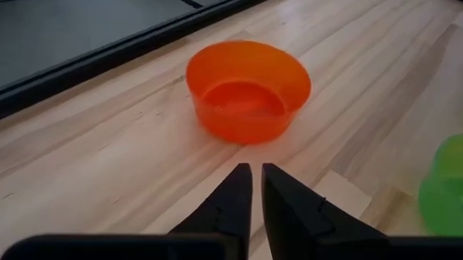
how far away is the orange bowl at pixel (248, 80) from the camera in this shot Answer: 338 millimetres
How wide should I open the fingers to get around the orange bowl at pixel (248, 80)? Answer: 118 millimetres
